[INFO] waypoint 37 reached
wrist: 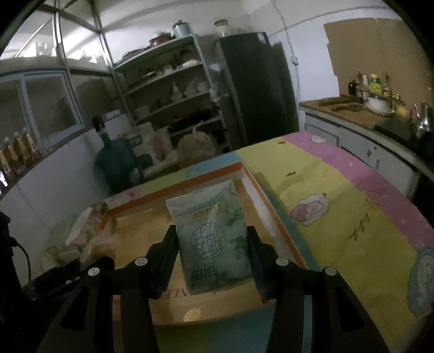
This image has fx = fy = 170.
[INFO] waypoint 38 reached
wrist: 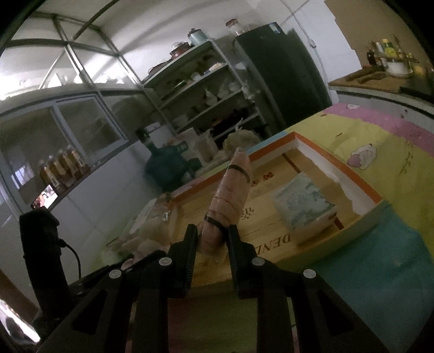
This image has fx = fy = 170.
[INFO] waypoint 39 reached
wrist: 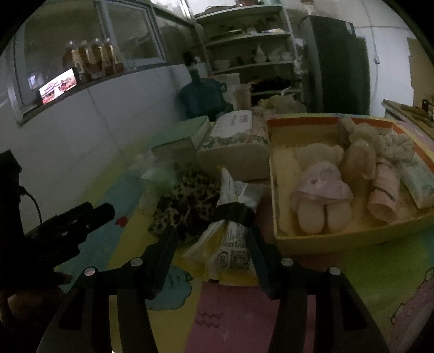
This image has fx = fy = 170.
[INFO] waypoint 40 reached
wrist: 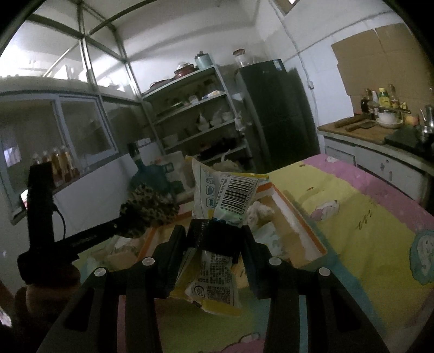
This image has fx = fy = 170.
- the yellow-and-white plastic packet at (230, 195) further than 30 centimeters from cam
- no
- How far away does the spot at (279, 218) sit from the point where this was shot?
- About 28.3 centimeters from the camera.
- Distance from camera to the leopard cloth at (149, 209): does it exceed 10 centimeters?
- yes
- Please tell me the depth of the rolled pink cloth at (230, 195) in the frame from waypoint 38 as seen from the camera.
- The rolled pink cloth at (230, 195) in the frame from waypoint 38 sits about 12.6 centimeters away.
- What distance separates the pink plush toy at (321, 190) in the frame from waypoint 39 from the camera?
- The camera is 11.7 centimeters from the pink plush toy at (321, 190) in the frame from waypoint 39.
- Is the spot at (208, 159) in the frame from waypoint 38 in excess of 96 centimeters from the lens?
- yes
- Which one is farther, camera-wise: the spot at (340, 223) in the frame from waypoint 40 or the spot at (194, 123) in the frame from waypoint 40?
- That's the spot at (194, 123) in the frame from waypoint 40.
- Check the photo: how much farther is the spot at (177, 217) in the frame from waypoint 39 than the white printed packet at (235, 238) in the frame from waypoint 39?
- I'd say 4.1 centimeters.
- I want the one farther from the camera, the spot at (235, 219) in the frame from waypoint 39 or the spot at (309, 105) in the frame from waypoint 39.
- The spot at (309, 105) in the frame from waypoint 39 sits farther back.
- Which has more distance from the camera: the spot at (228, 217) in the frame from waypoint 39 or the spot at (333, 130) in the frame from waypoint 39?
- The spot at (333, 130) in the frame from waypoint 39 is further.
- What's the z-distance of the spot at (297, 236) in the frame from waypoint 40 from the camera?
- I'd estimate 22.6 centimeters.
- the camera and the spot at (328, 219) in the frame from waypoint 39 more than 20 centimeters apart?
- no
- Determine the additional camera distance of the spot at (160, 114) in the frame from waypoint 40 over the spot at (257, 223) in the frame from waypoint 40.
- Roughly 159.4 centimeters farther from the camera.
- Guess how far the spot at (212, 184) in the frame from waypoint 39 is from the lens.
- Its depth is about 19.8 centimeters.
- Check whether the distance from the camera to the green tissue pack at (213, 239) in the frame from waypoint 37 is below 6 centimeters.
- no
